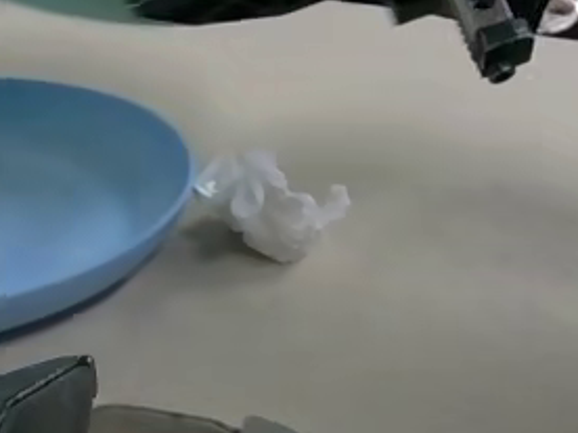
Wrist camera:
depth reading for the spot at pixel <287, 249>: 28.7 cm.
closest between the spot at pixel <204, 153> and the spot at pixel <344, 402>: The spot at pixel <344, 402>.
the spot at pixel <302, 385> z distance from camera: 23.0 cm.
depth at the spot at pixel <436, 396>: 23.1 cm.
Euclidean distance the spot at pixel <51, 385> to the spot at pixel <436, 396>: 16.5 cm.
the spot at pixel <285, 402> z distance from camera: 22.2 cm.
